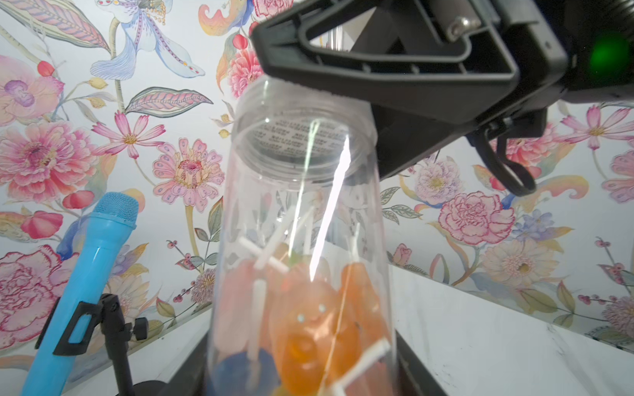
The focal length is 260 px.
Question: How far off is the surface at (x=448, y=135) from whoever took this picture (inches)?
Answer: roughly 4 in

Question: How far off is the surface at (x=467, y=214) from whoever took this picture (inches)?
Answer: roughly 27 in

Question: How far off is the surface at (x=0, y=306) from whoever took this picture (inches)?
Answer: roughly 14 in

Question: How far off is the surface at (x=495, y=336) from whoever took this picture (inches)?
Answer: roughly 20 in

